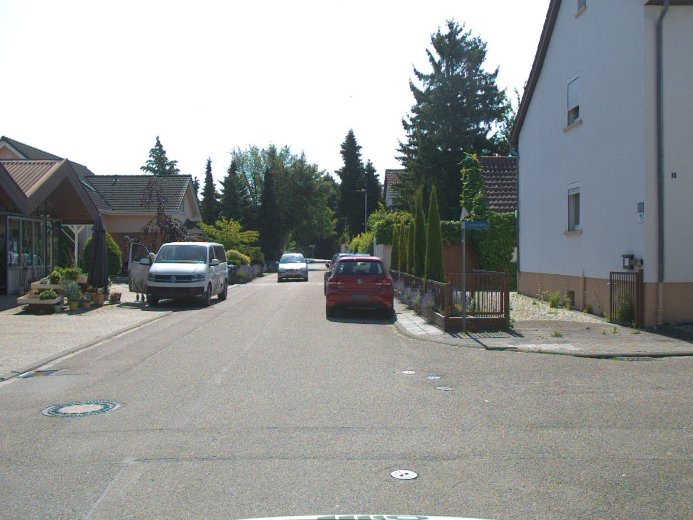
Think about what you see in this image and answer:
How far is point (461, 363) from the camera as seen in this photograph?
399 inches

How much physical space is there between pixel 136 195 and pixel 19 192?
81.8ft

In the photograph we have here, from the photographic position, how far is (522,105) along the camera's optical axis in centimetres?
2276

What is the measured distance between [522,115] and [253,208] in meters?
41.6

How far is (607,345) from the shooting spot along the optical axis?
12.0 meters

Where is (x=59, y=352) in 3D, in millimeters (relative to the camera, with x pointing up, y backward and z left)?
(-1510, -11856, 4883)

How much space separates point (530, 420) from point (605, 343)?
6313mm

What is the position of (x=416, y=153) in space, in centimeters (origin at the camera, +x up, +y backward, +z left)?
(808, -5574, -558)

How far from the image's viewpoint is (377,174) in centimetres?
6786

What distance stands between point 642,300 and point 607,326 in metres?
0.89

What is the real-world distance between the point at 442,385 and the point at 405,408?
1.72 metres

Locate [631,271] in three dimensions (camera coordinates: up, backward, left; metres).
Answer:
(-0.24, -14.77, -5.98)

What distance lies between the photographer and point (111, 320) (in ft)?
57.7

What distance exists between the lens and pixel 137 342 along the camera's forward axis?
43.0 feet

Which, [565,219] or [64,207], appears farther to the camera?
[64,207]

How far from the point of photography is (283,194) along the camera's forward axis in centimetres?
6574

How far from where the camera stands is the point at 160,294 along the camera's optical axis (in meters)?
21.0

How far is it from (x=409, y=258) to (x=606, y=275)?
21.1 ft

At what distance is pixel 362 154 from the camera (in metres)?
69.6

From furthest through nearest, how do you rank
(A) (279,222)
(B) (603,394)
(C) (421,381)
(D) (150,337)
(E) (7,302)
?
1. (A) (279,222)
2. (E) (7,302)
3. (D) (150,337)
4. (C) (421,381)
5. (B) (603,394)

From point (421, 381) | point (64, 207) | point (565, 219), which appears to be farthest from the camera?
point (64, 207)

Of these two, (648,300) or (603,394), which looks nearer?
(603,394)

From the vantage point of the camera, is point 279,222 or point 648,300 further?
point 279,222
